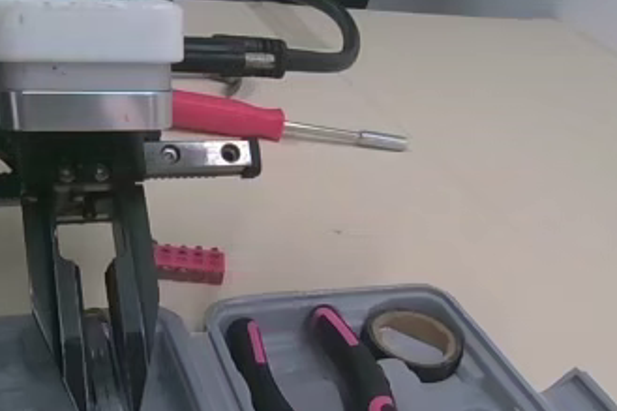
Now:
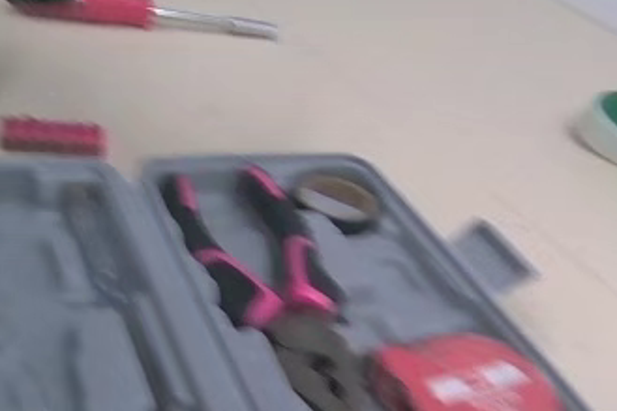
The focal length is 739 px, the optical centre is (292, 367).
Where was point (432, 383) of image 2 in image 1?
out of view
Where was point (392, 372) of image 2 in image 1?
out of view
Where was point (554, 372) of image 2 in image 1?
out of view
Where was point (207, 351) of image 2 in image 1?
out of view
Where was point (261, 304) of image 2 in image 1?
out of view
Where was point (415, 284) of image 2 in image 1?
out of view
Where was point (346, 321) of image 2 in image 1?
out of view
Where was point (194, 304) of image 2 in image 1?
out of view
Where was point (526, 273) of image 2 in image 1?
out of view
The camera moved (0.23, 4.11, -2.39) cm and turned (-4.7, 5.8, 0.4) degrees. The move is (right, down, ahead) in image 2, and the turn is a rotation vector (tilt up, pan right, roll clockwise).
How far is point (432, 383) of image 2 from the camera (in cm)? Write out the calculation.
In image 1: out of view, so can't triangulate
Depth by eye ≈ 25.3 cm
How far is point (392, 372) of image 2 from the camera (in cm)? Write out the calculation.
In image 1: out of view, so can't triangulate
Depth by eye ≈ 25.4 cm
